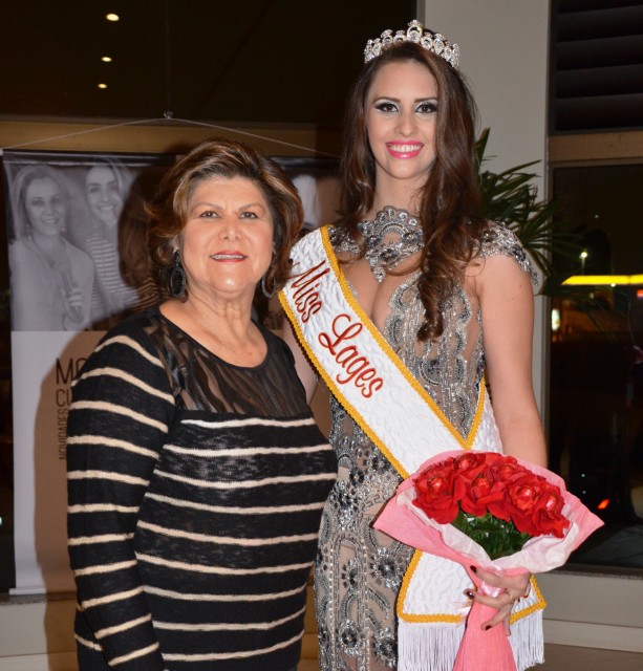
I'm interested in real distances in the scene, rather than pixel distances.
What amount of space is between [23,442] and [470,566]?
7.73ft

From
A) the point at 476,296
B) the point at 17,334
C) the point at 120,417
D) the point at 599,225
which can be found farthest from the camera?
the point at 599,225

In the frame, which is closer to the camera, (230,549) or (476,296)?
(230,549)

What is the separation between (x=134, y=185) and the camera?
11.1ft

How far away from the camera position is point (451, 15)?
12.1 feet

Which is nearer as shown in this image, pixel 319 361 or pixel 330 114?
pixel 319 361

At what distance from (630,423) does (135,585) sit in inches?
127

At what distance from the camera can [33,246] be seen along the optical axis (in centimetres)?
329

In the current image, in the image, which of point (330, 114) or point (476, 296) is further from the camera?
point (330, 114)

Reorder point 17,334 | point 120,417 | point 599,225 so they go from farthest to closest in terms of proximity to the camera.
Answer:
point 599,225
point 17,334
point 120,417

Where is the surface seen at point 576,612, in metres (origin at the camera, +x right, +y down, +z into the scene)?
(1.11, 1.21, 3.76)

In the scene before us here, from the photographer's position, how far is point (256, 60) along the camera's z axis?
12.0ft

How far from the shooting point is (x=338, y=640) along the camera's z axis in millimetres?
1725

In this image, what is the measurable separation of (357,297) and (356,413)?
254 millimetres

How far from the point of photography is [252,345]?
1.54m

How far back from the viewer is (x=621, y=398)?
3.98m

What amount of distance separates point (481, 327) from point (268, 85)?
2.29 metres

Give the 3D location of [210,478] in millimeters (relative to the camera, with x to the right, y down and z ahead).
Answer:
(-168, 216, 1298)

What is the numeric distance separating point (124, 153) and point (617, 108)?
2.13m

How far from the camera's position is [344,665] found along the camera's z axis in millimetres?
1723

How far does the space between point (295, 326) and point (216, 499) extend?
2.33 ft

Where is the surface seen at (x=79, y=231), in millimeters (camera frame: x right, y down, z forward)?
(-944, -407, 3352)

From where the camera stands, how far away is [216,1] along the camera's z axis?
11.9ft
